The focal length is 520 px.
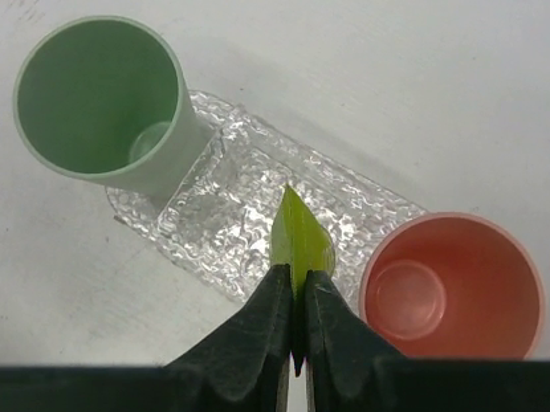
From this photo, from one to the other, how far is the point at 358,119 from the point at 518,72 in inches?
5.05

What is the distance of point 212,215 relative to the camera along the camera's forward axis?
0.387 meters

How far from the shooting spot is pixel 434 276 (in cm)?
36.3

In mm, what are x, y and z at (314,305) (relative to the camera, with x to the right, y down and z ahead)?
(9, 21, 110)

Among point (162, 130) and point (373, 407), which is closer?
point (373, 407)

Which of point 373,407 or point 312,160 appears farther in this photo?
point 312,160

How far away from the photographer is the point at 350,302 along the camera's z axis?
37.1 cm

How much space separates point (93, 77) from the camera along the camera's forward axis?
0.315 m

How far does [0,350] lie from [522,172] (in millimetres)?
404

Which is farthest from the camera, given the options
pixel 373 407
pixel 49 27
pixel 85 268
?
pixel 49 27

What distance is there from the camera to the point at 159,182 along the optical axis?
316 mm

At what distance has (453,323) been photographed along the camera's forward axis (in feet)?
1.107

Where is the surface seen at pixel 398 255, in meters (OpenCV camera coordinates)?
(0.082, 0.032, 0.340)

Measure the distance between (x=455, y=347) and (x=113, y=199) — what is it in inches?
10.33

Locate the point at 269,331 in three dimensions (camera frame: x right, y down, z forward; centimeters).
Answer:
(-0.1, 2.3, 9.5)

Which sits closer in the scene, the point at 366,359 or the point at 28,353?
the point at 366,359

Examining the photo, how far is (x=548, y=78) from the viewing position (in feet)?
1.259

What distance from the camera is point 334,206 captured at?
38.0cm

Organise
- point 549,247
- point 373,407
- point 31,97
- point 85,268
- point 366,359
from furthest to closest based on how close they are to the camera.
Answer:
point 85,268, point 549,247, point 31,97, point 366,359, point 373,407

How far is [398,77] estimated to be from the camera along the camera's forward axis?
1.291ft

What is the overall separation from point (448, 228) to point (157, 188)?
17.7 centimetres

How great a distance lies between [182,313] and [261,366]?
313 millimetres

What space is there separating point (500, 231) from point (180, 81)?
17.2 cm
